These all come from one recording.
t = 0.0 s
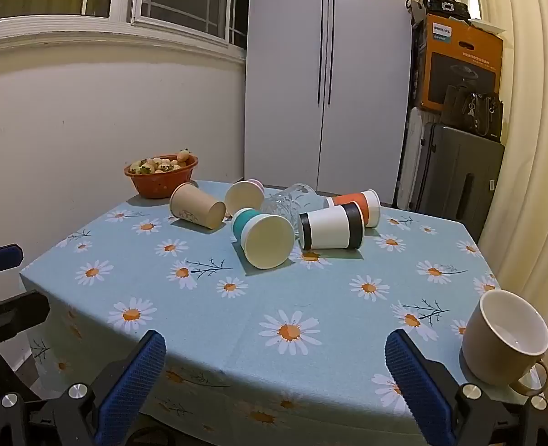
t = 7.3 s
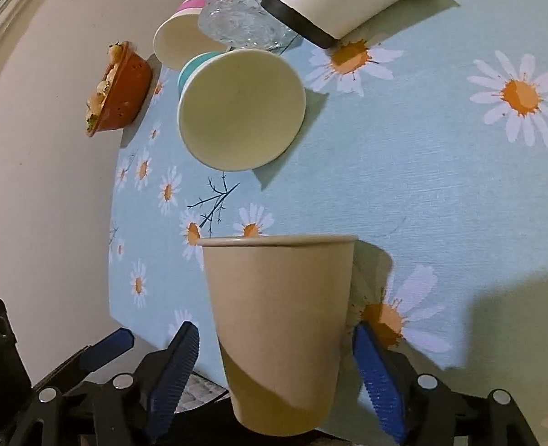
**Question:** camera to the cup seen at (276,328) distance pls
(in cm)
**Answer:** roughly 9.8 centimetres

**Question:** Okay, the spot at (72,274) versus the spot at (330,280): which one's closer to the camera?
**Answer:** the spot at (330,280)

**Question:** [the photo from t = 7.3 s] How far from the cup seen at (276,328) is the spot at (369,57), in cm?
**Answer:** roughly 15.6 centimetres

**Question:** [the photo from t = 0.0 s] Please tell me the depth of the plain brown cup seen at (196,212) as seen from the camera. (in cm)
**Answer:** roughly 47.0 centimetres

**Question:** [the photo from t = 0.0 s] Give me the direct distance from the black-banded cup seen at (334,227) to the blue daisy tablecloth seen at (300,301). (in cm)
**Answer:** roughly 13.3 centimetres

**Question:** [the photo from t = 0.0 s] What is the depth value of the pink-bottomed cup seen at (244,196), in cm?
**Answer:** roughly 50.4 centimetres

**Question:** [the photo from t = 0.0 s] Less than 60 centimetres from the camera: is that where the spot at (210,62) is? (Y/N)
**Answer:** N

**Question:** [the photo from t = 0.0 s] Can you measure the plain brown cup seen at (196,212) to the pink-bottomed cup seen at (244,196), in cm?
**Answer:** roughly 9.1 centimetres

